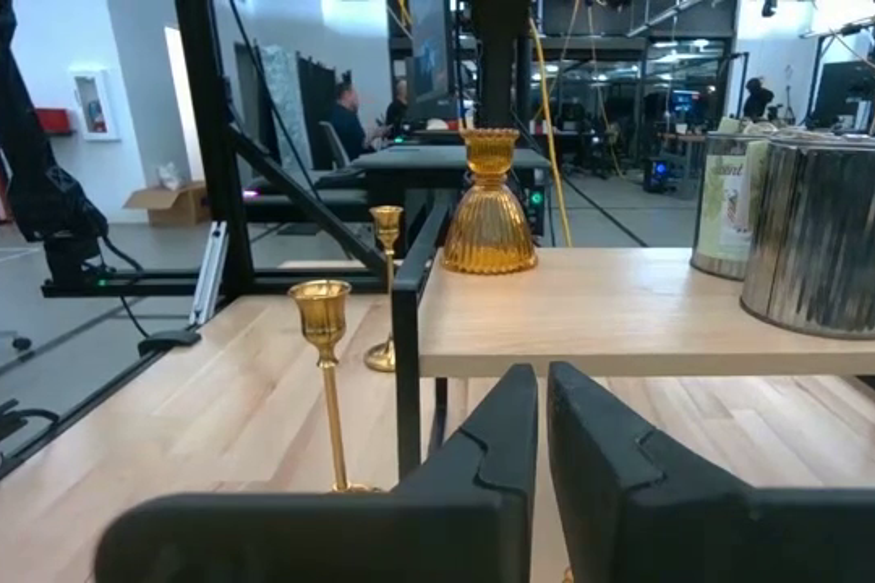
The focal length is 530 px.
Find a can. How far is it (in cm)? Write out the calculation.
Position in the image: (851, 193)
Edges: (824, 335), (863, 136)
Size in pixels = sqrt((863 - 824)**2 + (335 - 136)**2) = 203 px
Actual size ~ 9.4 cm
Depth = focal length * actual size / size in pixels = 530 * 9.4 / 203 = 24.5 cm
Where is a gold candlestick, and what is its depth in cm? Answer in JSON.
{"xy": [379, 357], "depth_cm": 56.1}
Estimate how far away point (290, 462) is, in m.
0.396
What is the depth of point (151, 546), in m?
0.035
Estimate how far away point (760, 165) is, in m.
0.309
